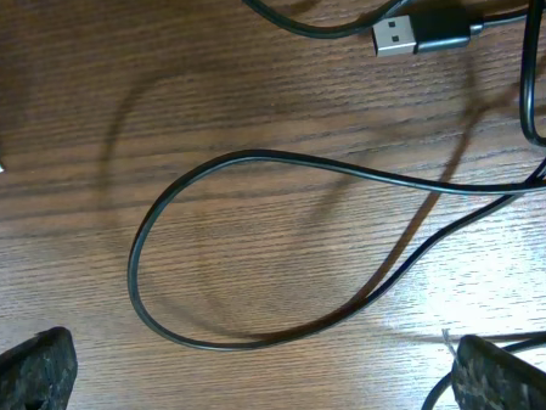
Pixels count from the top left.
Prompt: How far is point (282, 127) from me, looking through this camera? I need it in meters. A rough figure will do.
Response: 0.15 m

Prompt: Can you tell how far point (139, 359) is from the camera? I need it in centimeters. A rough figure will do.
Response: 19 cm

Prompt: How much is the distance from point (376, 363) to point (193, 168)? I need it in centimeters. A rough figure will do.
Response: 12 cm

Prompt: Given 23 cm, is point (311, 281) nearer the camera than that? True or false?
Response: true

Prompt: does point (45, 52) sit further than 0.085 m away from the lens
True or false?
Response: true

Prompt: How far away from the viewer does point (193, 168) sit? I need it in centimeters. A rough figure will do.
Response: 16 cm

